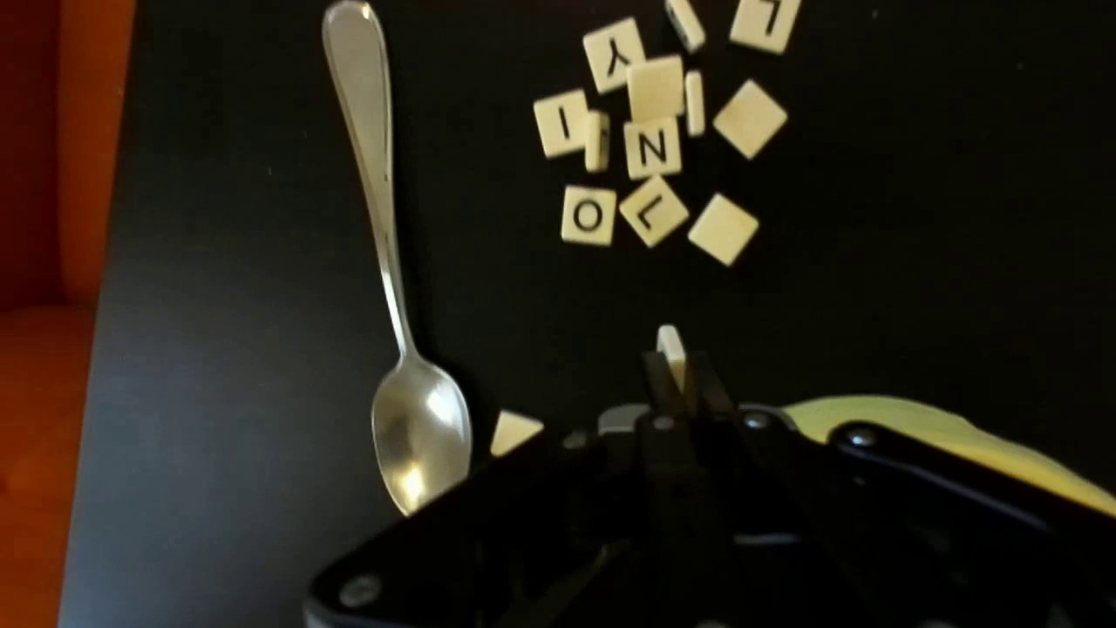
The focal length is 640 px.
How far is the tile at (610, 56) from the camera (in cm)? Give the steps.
True span ≈ 1.9 cm
Edges: (589, 63), (642, 47)
Span in pixels = √((642 − 589)² + (63 − 47)²) = 55 px
Depth = focal length × true span ÷ span in pixels = 640 × 1.9 ÷ 55 = 22.1 cm
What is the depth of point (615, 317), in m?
0.250
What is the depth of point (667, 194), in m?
0.233
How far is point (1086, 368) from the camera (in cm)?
23.3
